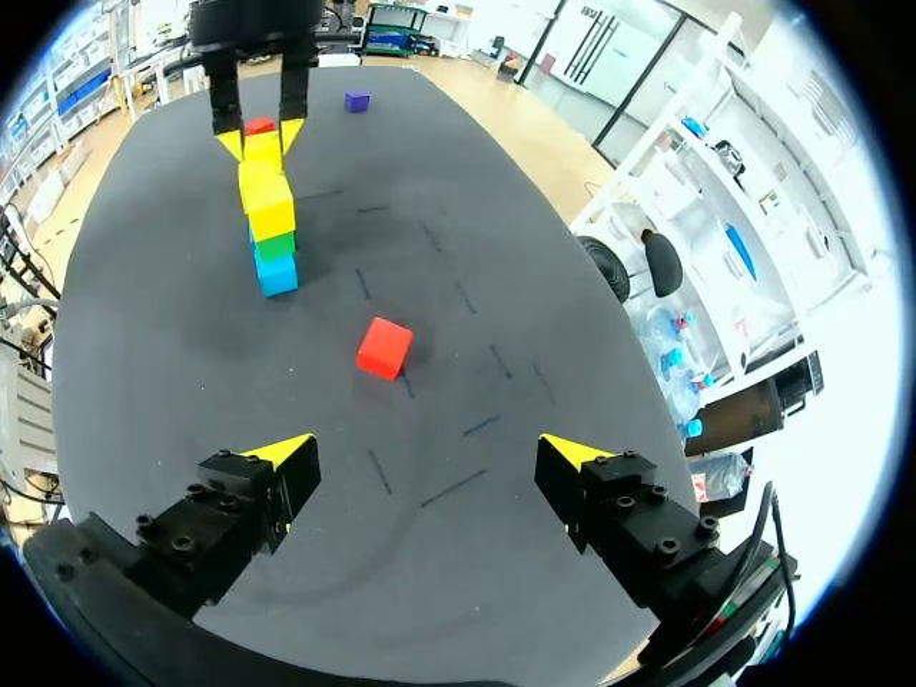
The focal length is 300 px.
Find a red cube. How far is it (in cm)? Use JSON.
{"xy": [382, 351], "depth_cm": 20.2}
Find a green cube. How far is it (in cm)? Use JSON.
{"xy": [278, 246], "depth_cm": 18.7}
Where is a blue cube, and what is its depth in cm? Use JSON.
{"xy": [278, 278], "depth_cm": 20.8}
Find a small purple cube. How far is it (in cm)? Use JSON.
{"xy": [358, 99], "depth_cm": 35.3}
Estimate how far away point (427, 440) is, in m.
0.213
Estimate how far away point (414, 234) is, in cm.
29.1
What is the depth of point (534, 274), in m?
0.315
